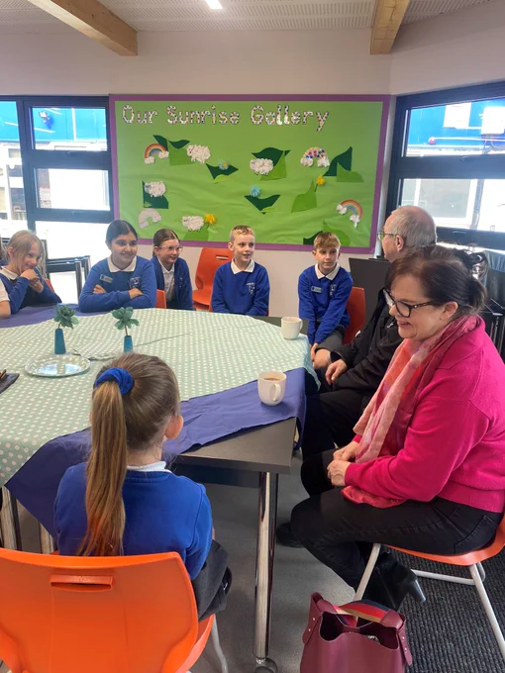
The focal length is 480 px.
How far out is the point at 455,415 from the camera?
3.72 feet

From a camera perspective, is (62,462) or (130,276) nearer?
(62,462)

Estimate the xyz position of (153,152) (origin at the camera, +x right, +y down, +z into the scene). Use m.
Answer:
(-0.87, -1.63, 4.28)

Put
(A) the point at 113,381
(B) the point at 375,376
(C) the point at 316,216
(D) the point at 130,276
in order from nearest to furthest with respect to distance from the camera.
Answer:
(A) the point at 113,381 < (B) the point at 375,376 < (D) the point at 130,276 < (C) the point at 316,216

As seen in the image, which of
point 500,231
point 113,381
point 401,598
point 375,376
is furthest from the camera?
point 500,231

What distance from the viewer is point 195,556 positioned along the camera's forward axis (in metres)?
0.95

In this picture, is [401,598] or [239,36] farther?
[239,36]

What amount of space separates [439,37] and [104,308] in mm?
3129

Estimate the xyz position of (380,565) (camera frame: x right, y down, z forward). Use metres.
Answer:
(0.39, 0.69, 1.45)

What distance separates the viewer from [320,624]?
1.14m

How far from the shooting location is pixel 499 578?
68.3 inches

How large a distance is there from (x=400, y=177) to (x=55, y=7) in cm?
278

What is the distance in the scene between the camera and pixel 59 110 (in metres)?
4.50

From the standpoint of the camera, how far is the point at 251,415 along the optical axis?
52.4 inches

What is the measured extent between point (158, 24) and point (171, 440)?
3.83 metres

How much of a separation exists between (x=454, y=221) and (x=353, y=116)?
118 centimetres

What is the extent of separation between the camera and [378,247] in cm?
423

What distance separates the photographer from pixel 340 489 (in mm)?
1385

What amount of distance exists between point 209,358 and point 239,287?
59.3 inches

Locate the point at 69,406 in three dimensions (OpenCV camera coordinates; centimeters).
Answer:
(-51, 19, 134)

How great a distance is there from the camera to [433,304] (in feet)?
4.11

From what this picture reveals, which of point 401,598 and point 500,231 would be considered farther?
point 500,231

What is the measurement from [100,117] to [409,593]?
451 centimetres
